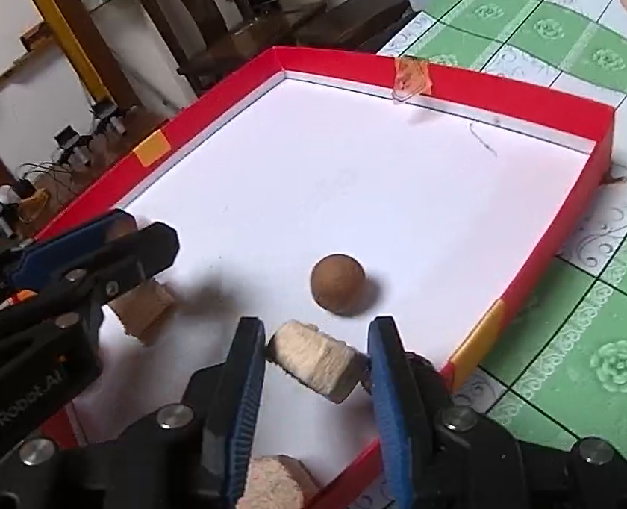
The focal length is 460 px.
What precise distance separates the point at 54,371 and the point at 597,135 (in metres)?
0.218

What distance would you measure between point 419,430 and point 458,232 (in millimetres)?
120

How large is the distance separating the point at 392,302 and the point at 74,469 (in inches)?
5.01

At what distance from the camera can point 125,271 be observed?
14.3 centimetres

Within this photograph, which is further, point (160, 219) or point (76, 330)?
point (160, 219)

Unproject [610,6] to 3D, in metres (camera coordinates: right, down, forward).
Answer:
(0.215, -0.173, 0.242)

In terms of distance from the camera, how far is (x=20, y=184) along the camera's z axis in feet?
4.895

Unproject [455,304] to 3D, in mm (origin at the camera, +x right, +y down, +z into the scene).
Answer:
(51, 18, 161)

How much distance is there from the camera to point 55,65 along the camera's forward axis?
5.008ft

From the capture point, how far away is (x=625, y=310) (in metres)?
0.140

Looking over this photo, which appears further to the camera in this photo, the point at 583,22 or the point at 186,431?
the point at 583,22

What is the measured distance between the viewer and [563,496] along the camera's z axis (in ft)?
0.210

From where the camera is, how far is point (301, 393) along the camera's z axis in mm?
158

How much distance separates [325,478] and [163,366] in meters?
0.091

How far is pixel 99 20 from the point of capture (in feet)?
5.124

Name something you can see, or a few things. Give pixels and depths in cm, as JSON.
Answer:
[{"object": "white floor", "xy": [443, 210], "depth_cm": 19.3}]

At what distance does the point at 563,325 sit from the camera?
0.149 metres

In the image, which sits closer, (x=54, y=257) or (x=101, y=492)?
(x=101, y=492)
